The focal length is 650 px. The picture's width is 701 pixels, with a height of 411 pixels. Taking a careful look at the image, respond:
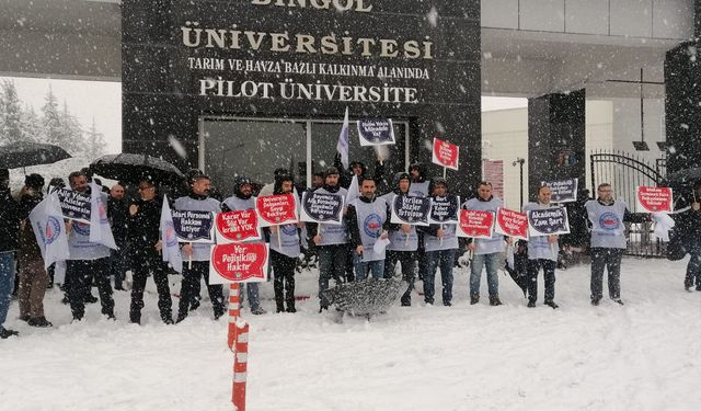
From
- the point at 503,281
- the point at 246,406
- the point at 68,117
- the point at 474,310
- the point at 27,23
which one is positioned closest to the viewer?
the point at 246,406

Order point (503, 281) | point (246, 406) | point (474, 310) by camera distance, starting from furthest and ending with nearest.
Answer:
1. point (503, 281)
2. point (474, 310)
3. point (246, 406)

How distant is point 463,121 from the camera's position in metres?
14.1

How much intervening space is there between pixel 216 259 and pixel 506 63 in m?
14.8

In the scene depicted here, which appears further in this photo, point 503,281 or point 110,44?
point 110,44

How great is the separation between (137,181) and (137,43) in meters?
3.54

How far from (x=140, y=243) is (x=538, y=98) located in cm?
1491

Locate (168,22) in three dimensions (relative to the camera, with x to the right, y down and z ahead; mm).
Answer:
(-3516, -3527, 12500)

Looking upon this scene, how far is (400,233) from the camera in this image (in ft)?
30.6

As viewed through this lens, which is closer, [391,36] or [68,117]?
[391,36]

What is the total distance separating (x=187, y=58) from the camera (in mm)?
12617

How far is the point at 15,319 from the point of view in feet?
27.4

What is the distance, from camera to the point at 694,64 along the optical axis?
15539mm

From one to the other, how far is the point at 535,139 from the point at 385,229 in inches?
470

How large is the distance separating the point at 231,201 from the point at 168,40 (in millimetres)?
5270

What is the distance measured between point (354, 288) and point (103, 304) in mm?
3203

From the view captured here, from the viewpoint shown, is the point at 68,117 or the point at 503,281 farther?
the point at 68,117

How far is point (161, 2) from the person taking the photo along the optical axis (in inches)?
492

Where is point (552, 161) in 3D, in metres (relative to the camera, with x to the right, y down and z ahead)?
(5.89, -1.28, 18.89)

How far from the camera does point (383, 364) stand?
629 cm

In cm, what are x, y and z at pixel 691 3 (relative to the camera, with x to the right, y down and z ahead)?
(835, -493, 1586)

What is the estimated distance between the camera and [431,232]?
944cm

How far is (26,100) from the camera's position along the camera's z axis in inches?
2024
